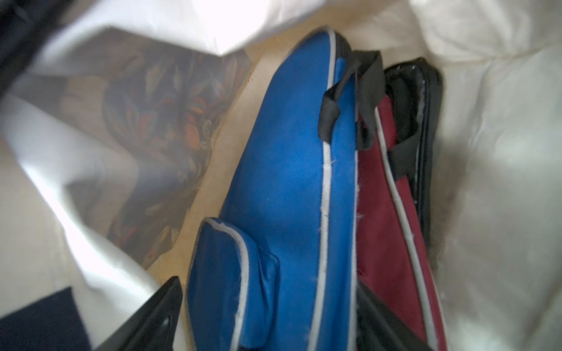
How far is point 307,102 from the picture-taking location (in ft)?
0.38

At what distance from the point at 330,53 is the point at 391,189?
0.08 m

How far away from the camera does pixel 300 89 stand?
0.12 metres

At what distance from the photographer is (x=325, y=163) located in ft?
0.31

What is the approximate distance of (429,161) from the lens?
14.0 cm

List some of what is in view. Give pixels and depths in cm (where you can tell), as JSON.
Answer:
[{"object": "blue case", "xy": [289, 182]}, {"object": "maroon case", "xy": [392, 213], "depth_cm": 11.7}]

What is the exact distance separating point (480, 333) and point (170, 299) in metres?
0.20

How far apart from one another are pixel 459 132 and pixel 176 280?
0.20 metres

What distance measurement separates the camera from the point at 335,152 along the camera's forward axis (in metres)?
0.10

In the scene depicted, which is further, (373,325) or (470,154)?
(470,154)

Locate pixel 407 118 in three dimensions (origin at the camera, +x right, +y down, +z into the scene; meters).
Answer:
(0.102, -0.039, 0.144)

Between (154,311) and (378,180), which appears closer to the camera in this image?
(154,311)

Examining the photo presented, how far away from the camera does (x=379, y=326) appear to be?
69 mm

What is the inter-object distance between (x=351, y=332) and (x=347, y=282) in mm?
16

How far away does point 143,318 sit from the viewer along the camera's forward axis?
2.72 inches

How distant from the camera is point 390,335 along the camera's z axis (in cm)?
6.3

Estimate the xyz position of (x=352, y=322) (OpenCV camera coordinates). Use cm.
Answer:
(3.3, 5.4, 7.8)
